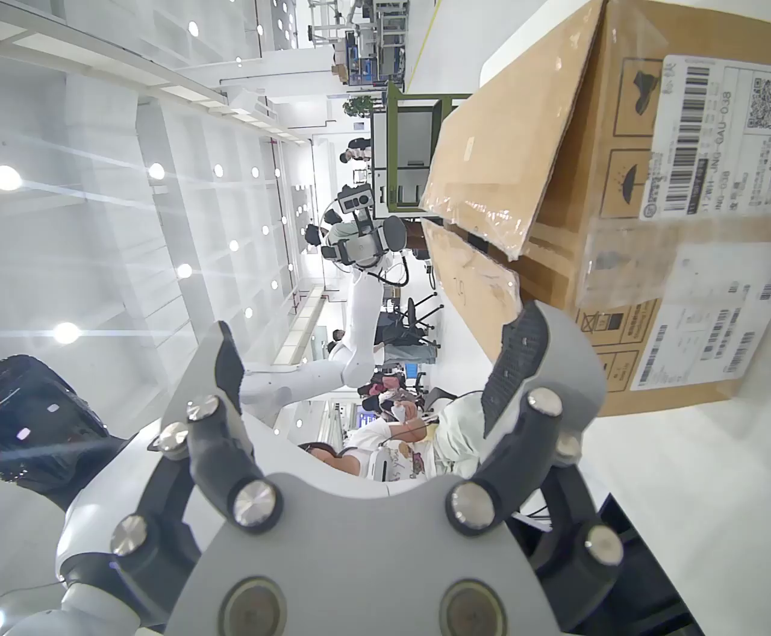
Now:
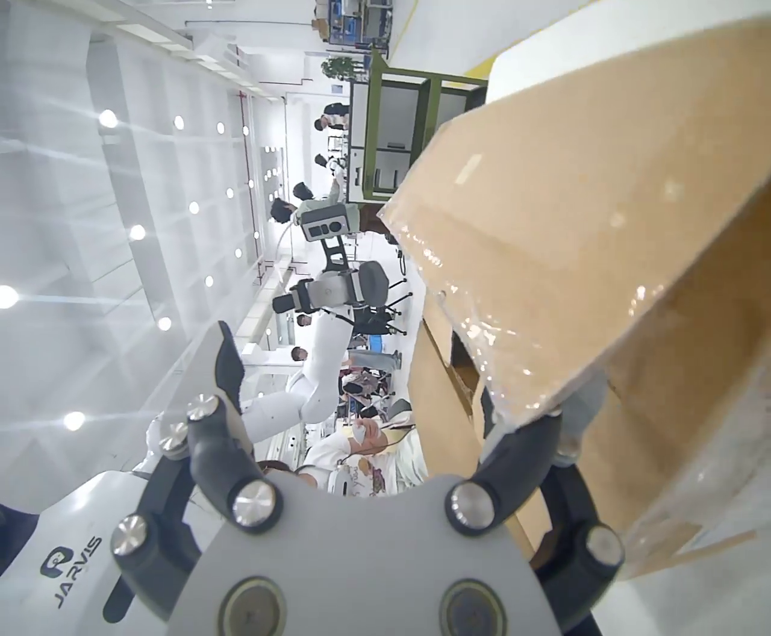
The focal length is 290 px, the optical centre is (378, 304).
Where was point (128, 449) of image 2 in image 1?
hidden
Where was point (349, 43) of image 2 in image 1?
[367, 82]
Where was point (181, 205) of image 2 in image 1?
[222, 244]
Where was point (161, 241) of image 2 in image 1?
[206, 278]
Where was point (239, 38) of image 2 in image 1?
[268, 90]
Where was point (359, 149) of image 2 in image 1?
[382, 170]
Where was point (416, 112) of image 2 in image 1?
[431, 132]
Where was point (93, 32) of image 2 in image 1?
[140, 95]
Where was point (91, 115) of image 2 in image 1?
[141, 169]
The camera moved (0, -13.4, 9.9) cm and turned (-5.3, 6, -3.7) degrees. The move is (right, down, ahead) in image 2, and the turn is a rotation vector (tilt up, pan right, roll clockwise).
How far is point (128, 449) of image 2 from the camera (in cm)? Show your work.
Match in image 1: hidden, so can't triangulate
Depth by eye ≈ 390.8 cm
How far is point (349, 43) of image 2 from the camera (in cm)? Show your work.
Match in image 1: (367, 82)
Lens distortion: too large to triangulate
Depth by eye ≈ 448.5 cm
